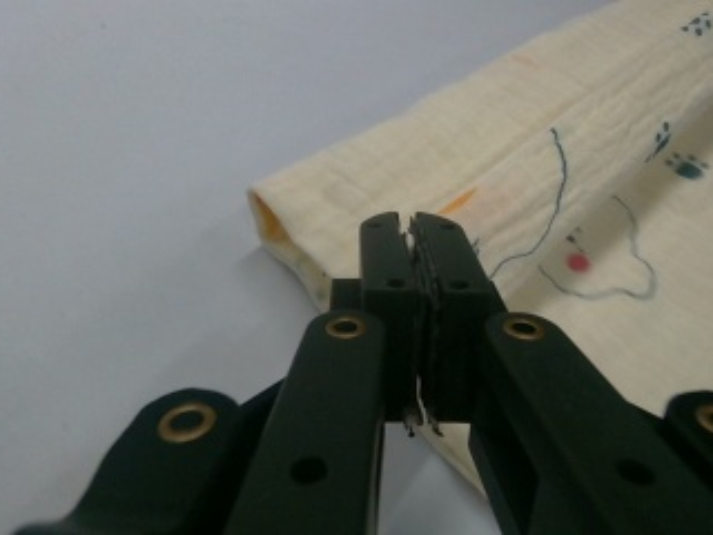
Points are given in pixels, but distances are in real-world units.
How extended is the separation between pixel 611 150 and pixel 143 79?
0.20m

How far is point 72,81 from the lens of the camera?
22.3cm

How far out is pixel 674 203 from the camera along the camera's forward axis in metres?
0.19

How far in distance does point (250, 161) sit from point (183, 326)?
0.08 metres

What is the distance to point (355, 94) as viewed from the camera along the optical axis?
22.7cm

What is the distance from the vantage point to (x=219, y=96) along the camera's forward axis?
0.22 m

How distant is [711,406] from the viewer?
0.196 feet

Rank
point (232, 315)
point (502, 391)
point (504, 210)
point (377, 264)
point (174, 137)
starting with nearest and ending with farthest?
point (502, 391) → point (377, 264) → point (504, 210) → point (232, 315) → point (174, 137)

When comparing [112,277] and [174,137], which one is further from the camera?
[174,137]

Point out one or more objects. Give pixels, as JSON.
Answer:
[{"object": "cloth", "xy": [616, 168]}]

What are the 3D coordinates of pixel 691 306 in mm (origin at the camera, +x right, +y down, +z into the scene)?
(118, 14, 165)

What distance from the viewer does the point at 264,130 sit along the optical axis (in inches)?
8.22

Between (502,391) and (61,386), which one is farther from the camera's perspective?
(61,386)

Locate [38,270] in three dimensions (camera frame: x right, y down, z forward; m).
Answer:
(-0.104, 0.001, 0.161)

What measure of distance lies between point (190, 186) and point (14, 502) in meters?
0.11

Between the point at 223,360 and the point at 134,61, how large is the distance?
0.553 feet

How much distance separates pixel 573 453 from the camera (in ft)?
0.17

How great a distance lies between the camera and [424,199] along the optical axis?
5.66 inches
